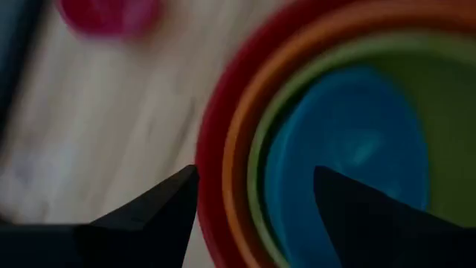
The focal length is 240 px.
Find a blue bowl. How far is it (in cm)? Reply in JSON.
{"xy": [351, 130], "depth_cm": 18.0}
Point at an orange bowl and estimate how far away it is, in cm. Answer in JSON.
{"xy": [366, 18], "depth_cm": 15.2}
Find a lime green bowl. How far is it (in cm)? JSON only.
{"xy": [425, 59], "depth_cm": 15.6}
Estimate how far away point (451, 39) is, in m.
0.148
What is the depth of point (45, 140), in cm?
31.1
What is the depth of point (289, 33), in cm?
15.7
